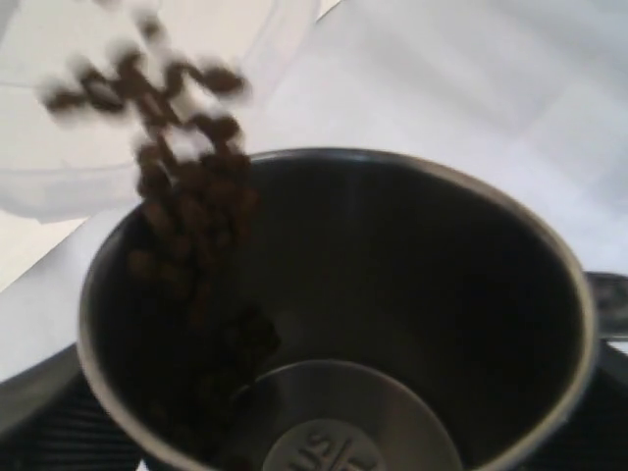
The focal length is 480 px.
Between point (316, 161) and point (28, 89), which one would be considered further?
point (28, 89)

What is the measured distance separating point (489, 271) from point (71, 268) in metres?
0.43

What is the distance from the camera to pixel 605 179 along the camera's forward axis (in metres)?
0.45

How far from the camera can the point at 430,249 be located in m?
0.12

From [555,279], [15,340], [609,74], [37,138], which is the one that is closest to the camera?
[555,279]

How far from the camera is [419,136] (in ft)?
1.55

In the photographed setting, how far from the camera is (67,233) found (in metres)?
0.46

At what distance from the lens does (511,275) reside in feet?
0.33

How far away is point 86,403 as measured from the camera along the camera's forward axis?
78 millimetres

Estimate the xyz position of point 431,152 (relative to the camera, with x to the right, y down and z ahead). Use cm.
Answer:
(11.4, -6.1, 46.6)

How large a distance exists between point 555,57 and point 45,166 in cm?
47.6

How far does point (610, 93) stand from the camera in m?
0.47

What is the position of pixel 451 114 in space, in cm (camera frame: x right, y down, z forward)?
(13.7, -10.0, 47.7)

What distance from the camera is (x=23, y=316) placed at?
0.44m

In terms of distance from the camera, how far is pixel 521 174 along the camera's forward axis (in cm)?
45.3

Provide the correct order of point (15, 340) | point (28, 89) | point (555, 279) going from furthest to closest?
point (15, 340) > point (28, 89) > point (555, 279)

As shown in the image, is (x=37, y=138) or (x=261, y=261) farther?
(x=37, y=138)

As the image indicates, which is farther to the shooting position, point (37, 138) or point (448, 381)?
point (37, 138)

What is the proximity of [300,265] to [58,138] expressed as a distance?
0.963 feet

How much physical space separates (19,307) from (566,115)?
539mm

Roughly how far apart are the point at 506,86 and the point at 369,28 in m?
0.15

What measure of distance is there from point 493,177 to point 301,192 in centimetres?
37.3

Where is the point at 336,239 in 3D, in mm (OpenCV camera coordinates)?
(6, 6, 130)
